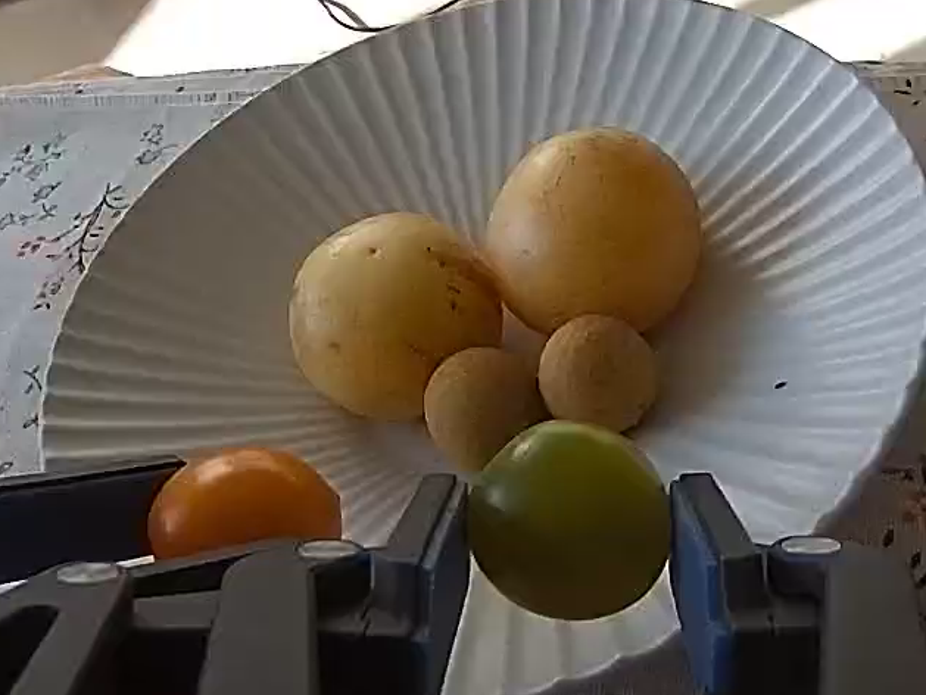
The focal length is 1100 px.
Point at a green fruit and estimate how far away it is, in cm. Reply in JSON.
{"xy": [571, 524], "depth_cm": 13.1}
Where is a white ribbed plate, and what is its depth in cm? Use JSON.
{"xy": [792, 360], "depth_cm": 21.9}
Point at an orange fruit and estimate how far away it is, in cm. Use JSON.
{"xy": [236, 498], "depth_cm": 17.5}
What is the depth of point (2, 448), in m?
0.28
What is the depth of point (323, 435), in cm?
25.3
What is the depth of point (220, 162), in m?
0.30
